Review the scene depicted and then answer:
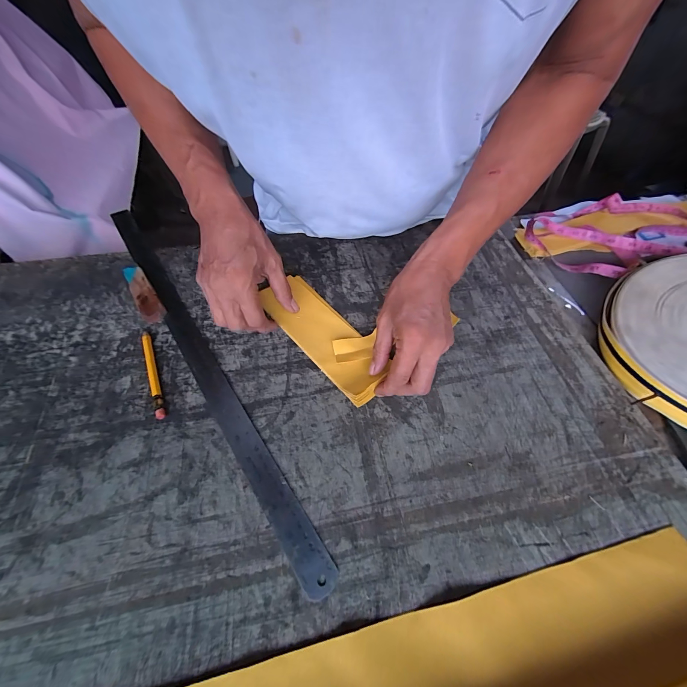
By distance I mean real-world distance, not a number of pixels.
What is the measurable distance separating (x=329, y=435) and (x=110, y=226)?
1.108m

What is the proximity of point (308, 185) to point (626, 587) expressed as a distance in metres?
0.437

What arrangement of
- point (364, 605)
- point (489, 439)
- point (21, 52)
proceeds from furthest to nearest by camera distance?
1. point (21, 52)
2. point (489, 439)
3. point (364, 605)

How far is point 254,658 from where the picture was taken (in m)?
0.213

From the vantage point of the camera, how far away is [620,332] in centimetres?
34.4

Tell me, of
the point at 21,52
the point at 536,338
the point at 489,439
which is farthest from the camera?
the point at 21,52

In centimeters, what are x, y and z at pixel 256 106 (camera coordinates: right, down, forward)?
(-6.6, -17.8, 22.5)

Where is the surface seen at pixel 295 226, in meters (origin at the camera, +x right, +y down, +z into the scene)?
(-0.077, -0.187, 0.478)

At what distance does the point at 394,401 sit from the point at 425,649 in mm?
188

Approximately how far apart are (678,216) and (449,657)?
0.655 meters

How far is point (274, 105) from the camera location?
0.224 m

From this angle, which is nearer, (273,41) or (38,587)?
(273,41)

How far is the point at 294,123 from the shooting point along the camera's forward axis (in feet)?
0.774

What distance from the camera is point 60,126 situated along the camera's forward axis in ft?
3.661

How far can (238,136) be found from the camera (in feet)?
0.823

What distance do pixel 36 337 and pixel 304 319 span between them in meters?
0.340

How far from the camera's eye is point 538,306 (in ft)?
1.289

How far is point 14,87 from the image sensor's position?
1.035 meters

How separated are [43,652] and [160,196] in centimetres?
198.0

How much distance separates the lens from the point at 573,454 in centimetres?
28.9

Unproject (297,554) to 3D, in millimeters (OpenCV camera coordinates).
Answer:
(-38, 173, 246)

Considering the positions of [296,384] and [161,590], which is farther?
[296,384]

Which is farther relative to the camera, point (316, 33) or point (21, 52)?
point (21, 52)
